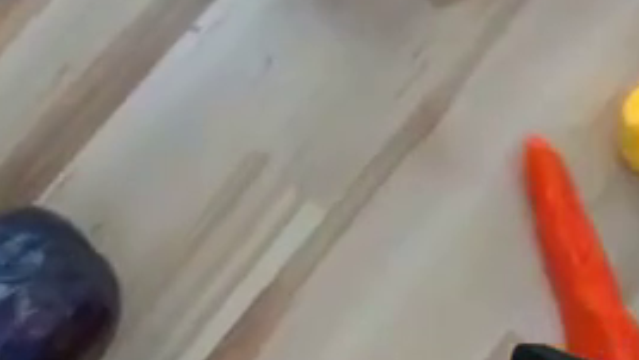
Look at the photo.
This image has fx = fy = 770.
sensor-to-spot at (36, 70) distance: 10.6 inches
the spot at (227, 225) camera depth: 11.6 inches
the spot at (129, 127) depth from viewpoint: 11.1 inches
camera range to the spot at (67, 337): 8.7 inches
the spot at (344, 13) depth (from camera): 12.4 inches
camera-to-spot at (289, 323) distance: 11.9 inches
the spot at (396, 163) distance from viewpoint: 12.7 inches
